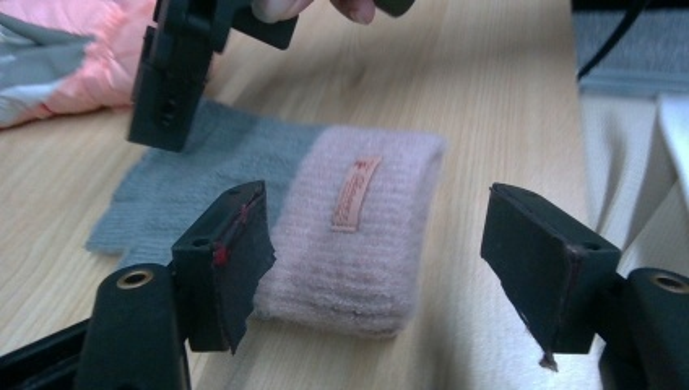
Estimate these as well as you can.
Operator: How far off is the cuff near [358, 236] from whoever took this picture (mm)? Don't use digits.
Robot: one hundred thirty millimetres
Operator: How far off is the surface at [559, 233] from whoever took this picture (mm)? Don't use digits.
Robot: seventy-three millimetres
Operator: How far off is the surface at [554, 212] from whoever took this picture (mm)? Don't use digits.
Robot: eighty-two millimetres
Operator: How far off is the surface at [572, 122] from whoever took this picture (mm)? Don't use digits.
Robot: one hundred seventy-two millimetres
Operator: How far off is the surface at [161, 47] from whoever took this picture (mm)? Don't use digits.
Robot: one hundred twenty-six millimetres
Operator: How far off is the surface at [77, 117] from whoever took this picture (mm)? Don't use digits.
Robot: two hundred forty-eight millimetres
Operator: Let me check the distance from the surface at [554, 212] to the cuff near [358, 236]. (in mm) Don't use digits.
Robot: sixty-six millimetres
Operator: i need the depth for the surface at [485, 122]
(in mm) Don't use digits.
Robot: one hundred eighty-two millimetres
